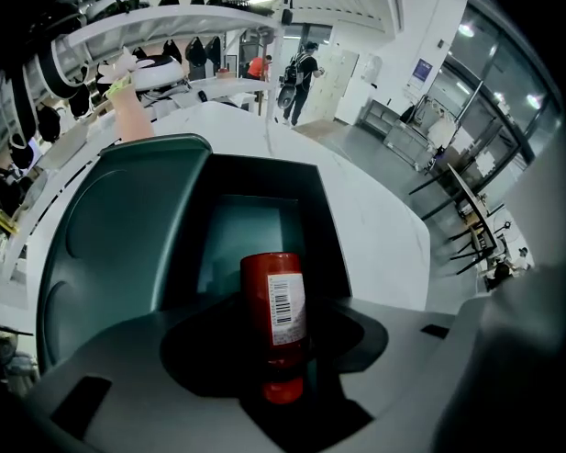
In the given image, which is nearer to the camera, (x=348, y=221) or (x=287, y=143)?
(x=348, y=221)

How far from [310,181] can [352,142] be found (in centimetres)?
271.7

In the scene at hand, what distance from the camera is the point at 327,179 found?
0.726 ft

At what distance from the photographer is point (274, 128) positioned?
10.60 inches

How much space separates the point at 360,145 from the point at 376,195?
2632 mm

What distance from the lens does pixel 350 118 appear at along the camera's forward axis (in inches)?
100.67

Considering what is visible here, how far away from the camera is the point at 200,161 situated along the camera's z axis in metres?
0.094

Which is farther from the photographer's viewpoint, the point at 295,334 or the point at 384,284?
the point at 384,284

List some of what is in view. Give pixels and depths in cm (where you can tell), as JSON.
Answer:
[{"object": "red cap", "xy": [284, 391]}, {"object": "small red plastic bottle", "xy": [272, 307], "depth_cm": 7.4}]

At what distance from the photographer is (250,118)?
0.907 ft

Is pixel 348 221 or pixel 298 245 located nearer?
pixel 298 245

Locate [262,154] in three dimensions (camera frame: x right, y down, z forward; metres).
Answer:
(-0.034, -0.123, 0.219)

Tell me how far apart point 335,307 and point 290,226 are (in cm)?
10.4

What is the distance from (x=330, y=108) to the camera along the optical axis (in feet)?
8.594

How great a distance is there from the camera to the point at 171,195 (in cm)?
7.6

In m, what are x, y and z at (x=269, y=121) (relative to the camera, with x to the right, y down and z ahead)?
(-0.030, -0.247, 0.280)

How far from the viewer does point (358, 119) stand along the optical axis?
256.4 centimetres

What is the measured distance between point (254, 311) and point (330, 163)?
26.5cm
